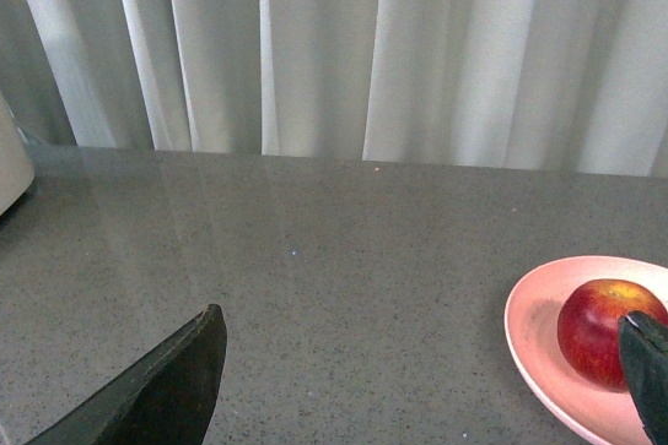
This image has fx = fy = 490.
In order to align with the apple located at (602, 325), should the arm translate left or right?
right

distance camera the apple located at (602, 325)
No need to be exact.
35 cm

